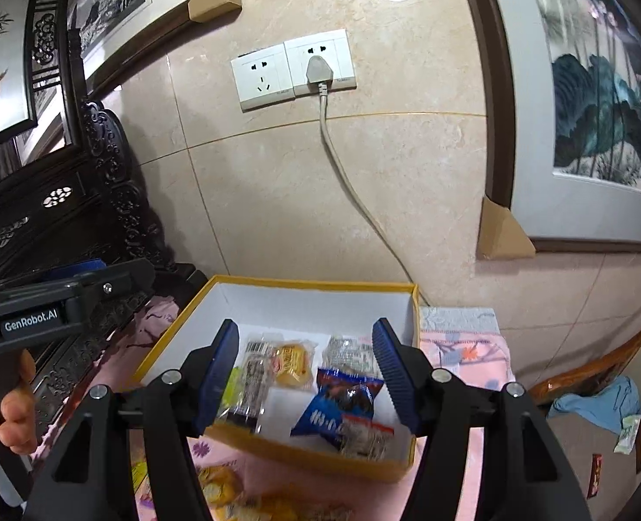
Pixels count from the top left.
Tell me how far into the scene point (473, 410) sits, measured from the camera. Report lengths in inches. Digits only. 2.6
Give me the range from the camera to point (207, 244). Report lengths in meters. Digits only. 0.515
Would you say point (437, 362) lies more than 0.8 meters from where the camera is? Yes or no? no
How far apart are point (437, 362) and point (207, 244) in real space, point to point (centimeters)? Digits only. 47.7
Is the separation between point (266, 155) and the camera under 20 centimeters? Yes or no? no
